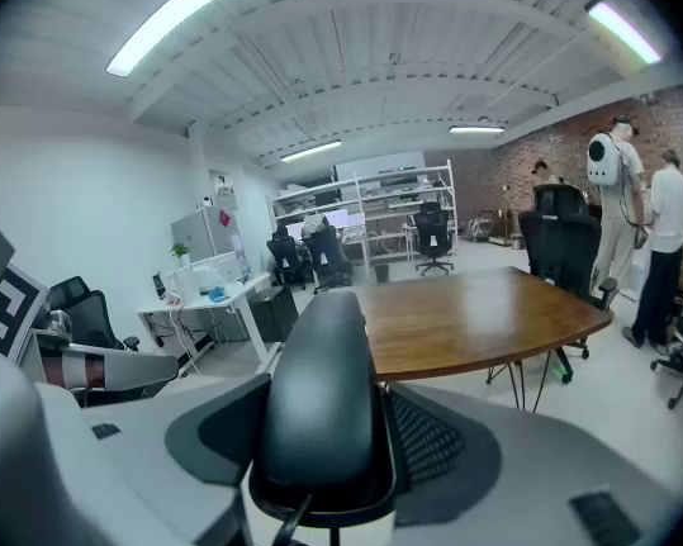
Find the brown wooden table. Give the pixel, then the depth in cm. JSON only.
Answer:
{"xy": [478, 317], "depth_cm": 46.6}

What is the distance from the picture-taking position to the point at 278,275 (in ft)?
11.938

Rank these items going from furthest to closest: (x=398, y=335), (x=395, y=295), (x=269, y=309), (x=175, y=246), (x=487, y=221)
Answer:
(x=487, y=221), (x=269, y=309), (x=175, y=246), (x=395, y=295), (x=398, y=335)

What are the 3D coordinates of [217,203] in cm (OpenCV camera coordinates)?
(-151.7, -88.5, 202.2)

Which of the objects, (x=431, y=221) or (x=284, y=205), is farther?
(x=284, y=205)

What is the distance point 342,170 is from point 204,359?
5.003 m

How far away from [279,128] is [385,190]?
227.2 cm

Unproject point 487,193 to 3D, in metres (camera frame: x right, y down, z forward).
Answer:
(3.387, -1.875, 3.729)

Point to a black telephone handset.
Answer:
(319, 387)

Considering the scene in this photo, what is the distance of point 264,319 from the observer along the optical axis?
1.610 m

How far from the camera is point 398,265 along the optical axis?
11.011 feet

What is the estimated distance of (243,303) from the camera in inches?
47.67

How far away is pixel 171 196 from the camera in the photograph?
5.011 feet

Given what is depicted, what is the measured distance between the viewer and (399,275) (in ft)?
9.402

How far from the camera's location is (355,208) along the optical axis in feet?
12.034

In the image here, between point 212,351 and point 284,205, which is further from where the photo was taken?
point 284,205

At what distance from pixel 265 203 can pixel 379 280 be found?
9.175ft

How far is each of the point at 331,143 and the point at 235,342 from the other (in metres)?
3.192

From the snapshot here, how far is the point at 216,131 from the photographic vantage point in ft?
6.527
